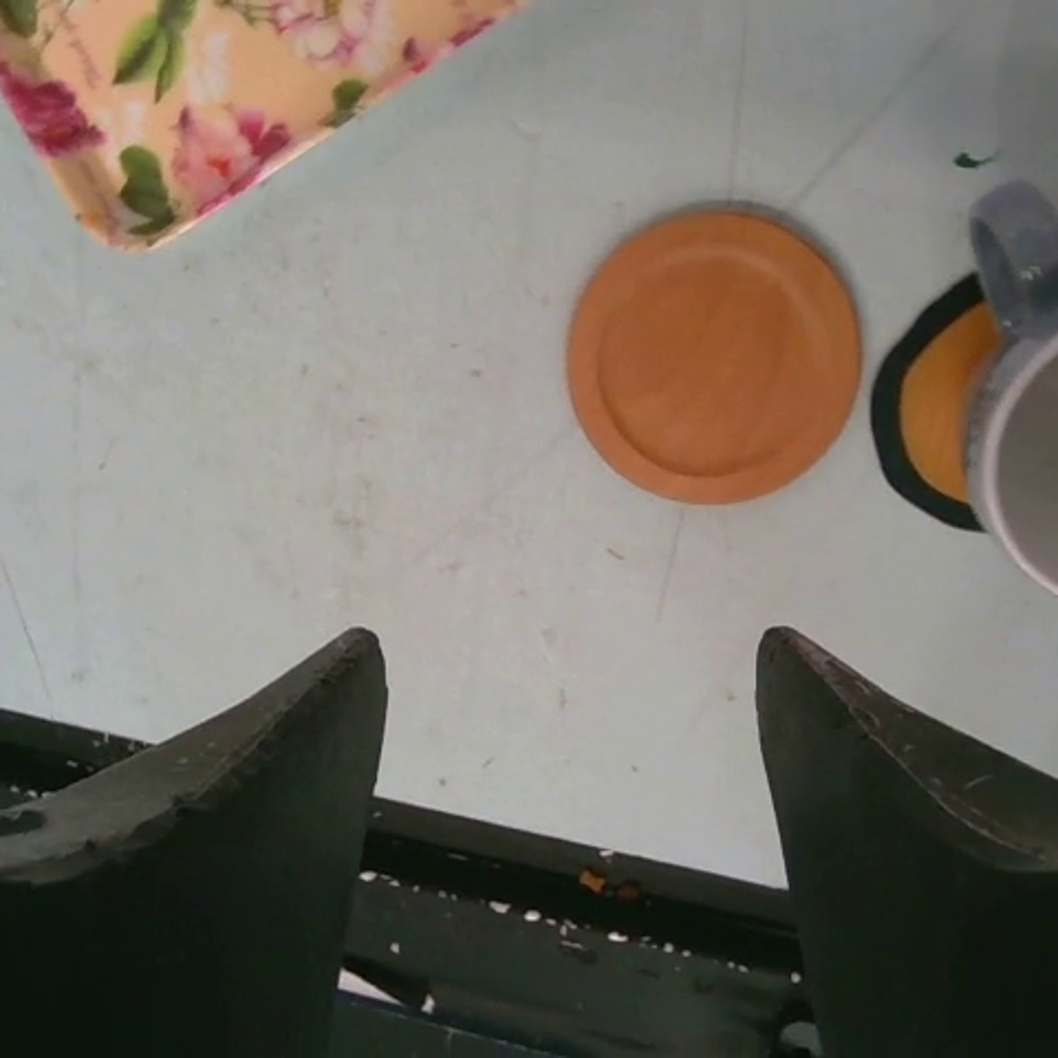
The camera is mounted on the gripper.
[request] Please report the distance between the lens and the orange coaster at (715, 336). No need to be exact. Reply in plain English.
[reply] The estimated depth of the orange coaster at (715, 336) from the camera is 29 centimetres.
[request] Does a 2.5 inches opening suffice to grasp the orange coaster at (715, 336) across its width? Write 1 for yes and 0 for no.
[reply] 0
